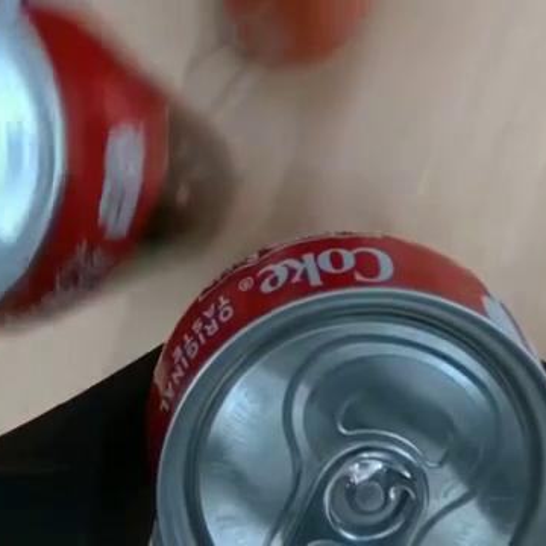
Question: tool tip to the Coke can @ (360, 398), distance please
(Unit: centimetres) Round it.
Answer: The straight-line distance between the gripper tips and the Coke can @ (360, 398) is 4 centimetres.

